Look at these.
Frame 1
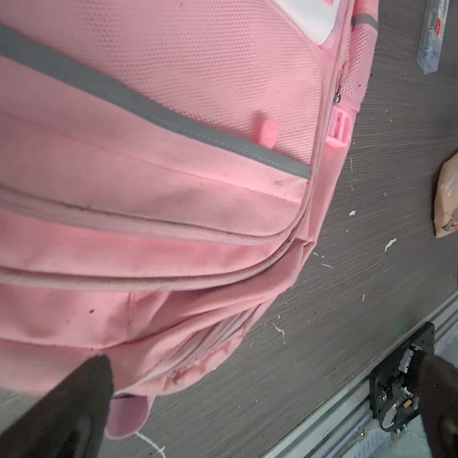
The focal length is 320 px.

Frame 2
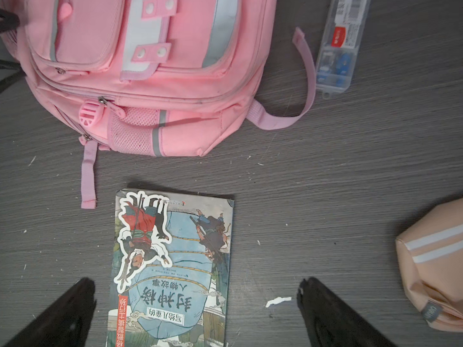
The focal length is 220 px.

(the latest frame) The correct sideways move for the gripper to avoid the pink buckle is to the right.
